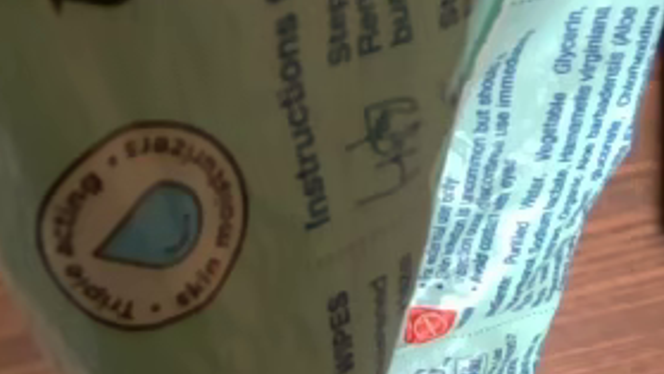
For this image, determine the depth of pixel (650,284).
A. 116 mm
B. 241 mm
B.
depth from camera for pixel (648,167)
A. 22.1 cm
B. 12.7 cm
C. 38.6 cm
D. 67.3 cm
A.
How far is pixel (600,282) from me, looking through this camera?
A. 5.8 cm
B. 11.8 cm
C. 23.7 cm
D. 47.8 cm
C.
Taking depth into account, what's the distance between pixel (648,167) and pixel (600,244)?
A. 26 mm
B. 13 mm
A.
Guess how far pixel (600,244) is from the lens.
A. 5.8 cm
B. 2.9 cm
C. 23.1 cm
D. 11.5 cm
C.
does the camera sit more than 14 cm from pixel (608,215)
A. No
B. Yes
B.
